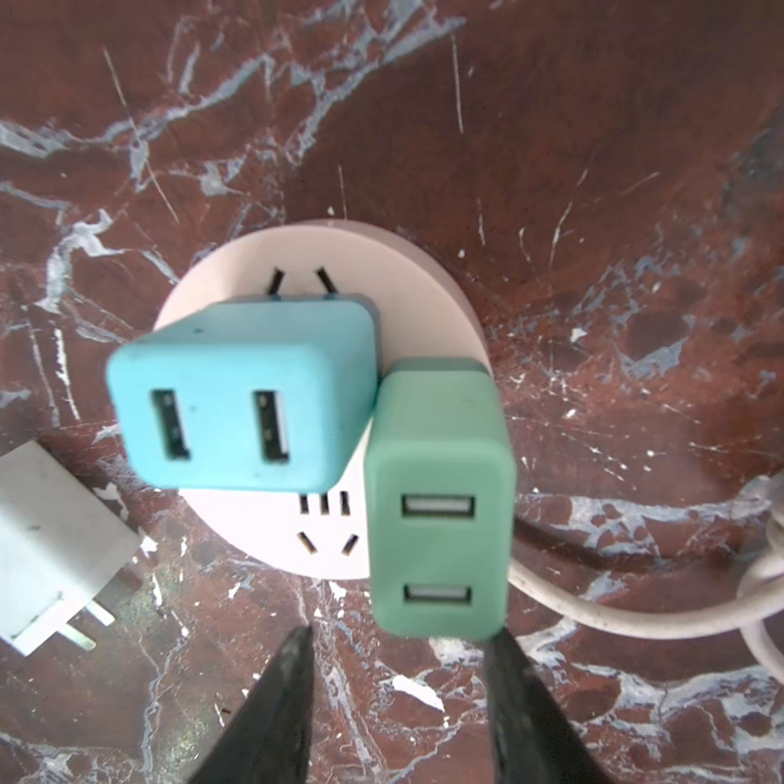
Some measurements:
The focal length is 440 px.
Question: How far into the scene is the teal two-port adapter at (242, 393), counting from the camera? I need it in inches. Roughly is fine.
Answer: 3

Question: How should I move — left/right, up/down — so the gripper aims at the teal two-port adapter at (242, 393)? I need it in inches. Roughly is fine. Positive means right and up.
Answer: (-1, 2)

Question: Operator question: how far should I jog the arm left/right and up/down to center on the green plug at (438, 455)? I need it in inches. Roughly is fine. Positive means right and up.
Answer: (0, 2)

Question: Please report the distance between the lens and the green plug at (438, 455). I need it in inches. Roughly is fine.
Answer: 3

